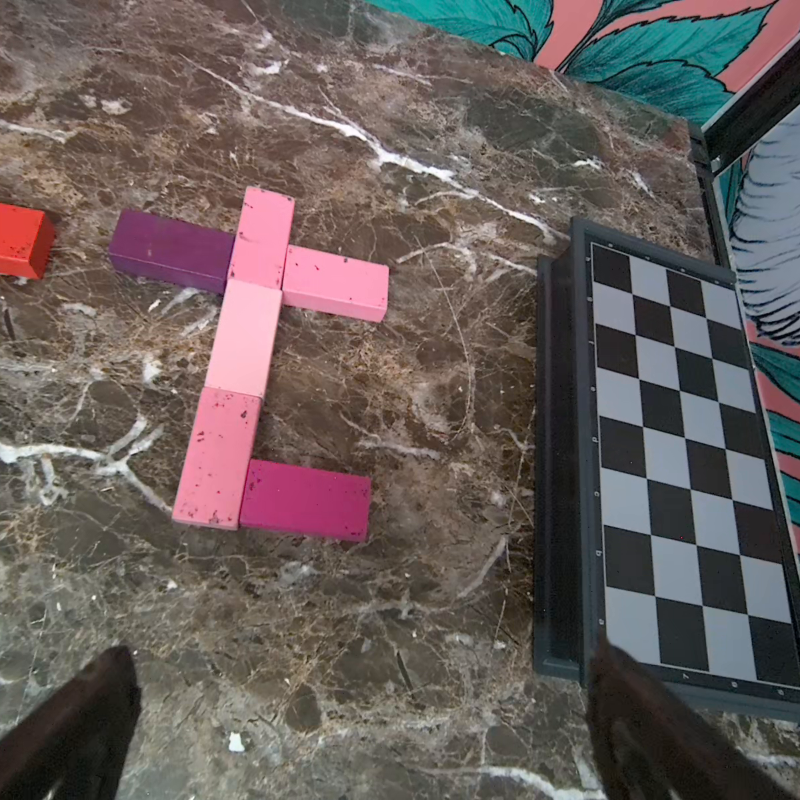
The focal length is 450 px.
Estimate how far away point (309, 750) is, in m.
0.20
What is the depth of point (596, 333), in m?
0.26
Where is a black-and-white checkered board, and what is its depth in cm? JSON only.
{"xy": [695, 612], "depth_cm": 22.1}
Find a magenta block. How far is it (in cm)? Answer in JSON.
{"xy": [300, 501], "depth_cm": 21.4}
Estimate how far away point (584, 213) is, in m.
0.34
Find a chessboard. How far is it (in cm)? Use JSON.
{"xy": [665, 557], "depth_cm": 22.6}
